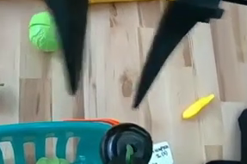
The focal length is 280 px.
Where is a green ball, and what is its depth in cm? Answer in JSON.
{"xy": [46, 30], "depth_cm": 36.3}
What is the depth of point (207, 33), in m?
0.470
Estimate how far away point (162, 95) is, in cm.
42.4
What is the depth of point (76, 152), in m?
0.370
